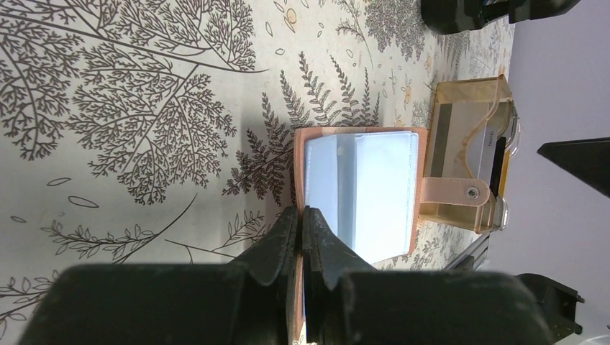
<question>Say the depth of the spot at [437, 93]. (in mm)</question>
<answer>348 millimeters</answer>
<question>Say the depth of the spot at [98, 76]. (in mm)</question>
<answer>101 millimeters</answer>
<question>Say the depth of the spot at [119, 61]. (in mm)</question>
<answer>105 millimeters</answer>
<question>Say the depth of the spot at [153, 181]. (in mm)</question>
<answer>119 millimeters</answer>
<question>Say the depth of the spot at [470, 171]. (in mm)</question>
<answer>316 millimeters</answer>
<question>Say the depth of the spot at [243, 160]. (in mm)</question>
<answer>152 millimeters</answer>
